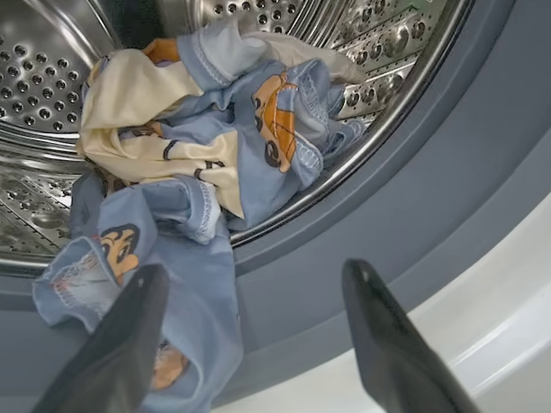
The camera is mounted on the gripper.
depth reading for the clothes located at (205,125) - 9.9 inches
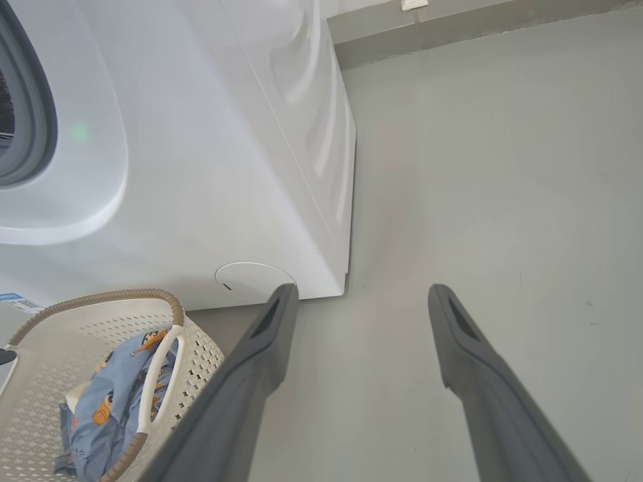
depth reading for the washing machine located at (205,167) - 11.7 inches
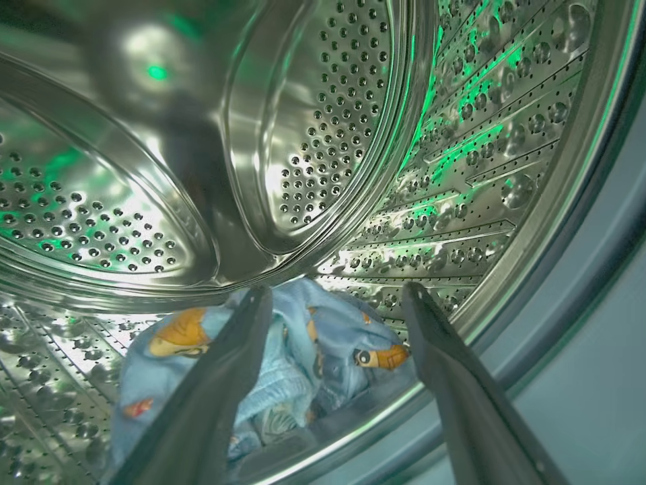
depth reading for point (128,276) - 16.0 inches
